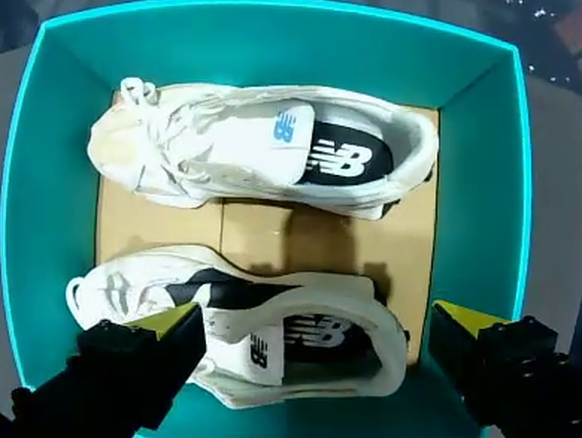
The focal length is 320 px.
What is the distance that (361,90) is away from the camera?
0.895 feet

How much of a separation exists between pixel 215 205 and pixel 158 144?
0.09m

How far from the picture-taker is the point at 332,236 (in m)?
0.30

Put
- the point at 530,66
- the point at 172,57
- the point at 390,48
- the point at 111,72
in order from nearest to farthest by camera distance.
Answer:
the point at 390,48 < the point at 172,57 < the point at 111,72 < the point at 530,66

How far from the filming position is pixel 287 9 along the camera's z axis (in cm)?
16.5

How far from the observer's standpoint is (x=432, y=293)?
0.952ft

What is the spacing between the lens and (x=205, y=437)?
180 millimetres

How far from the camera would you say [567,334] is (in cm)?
30.8

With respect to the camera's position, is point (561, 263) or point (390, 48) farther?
point (561, 263)

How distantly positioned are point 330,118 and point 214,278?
0.16 metres

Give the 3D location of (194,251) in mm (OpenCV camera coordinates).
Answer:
(-89, 31, 282)

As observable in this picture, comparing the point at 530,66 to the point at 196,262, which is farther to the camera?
the point at 530,66

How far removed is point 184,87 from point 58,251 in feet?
0.65

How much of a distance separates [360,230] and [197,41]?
220mm

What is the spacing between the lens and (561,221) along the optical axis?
306mm

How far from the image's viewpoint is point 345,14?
164 millimetres

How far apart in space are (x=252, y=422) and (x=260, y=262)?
147 mm

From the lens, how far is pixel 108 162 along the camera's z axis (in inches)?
8.90

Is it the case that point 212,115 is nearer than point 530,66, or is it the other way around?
point 212,115

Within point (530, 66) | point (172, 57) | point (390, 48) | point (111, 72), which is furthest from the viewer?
point (530, 66)

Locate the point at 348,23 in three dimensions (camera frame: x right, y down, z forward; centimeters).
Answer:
(3.5, -12.5, 17.3)

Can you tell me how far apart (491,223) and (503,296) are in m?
0.06

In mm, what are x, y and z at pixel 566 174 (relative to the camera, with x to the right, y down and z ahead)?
(370, -53, 305)
